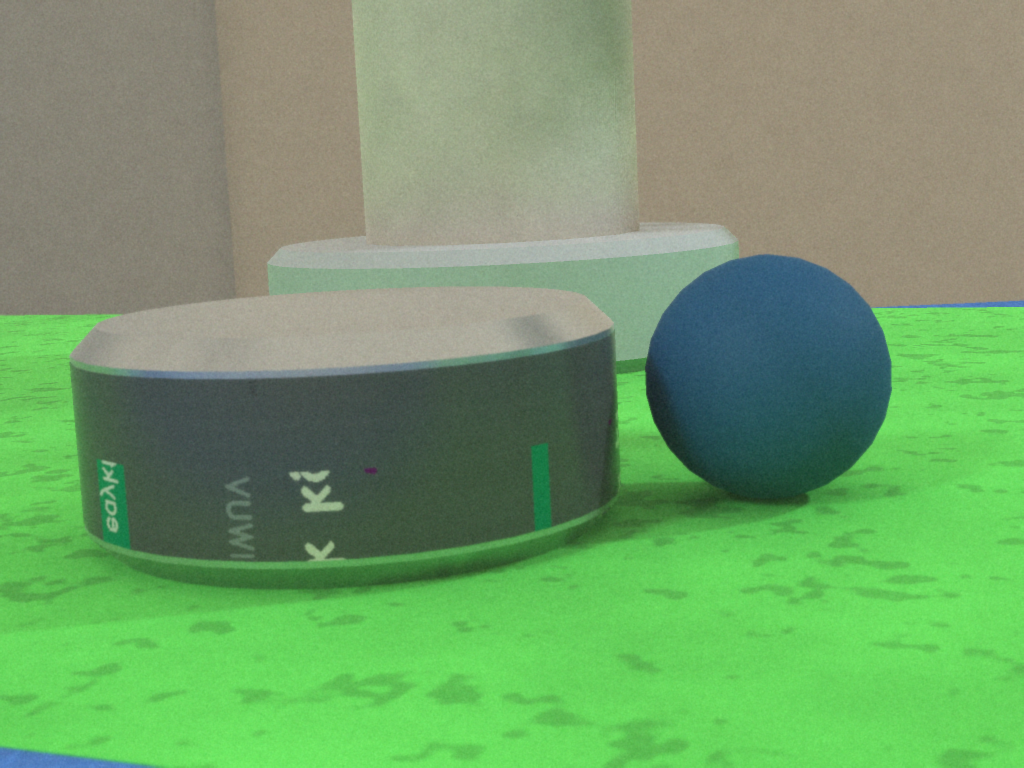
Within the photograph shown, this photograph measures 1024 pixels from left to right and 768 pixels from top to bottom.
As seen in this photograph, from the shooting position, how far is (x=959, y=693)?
0.162 metres

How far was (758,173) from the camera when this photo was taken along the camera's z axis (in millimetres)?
3641

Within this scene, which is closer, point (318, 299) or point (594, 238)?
point (318, 299)

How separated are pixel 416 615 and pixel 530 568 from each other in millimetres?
25

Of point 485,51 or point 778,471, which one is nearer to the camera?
point 778,471

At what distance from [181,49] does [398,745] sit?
4.528 m

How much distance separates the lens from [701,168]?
3.725 meters

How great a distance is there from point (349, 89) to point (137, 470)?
13.794ft

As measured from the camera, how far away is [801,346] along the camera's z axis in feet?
0.774

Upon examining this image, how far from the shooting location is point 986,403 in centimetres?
33.8

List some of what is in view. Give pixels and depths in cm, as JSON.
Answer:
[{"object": "can", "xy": [346, 434], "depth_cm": 20.7}]

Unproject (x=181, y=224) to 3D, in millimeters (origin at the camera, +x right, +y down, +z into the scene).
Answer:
(-954, -461, 4500)

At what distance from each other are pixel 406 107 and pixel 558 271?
0.228 feet

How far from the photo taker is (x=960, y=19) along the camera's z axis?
10.888 ft

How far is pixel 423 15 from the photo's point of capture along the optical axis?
42.1cm

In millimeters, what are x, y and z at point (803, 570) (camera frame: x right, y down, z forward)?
(40, 25, 212)

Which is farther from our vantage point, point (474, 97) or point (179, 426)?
point (474, 97)

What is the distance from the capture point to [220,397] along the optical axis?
0.208 meters
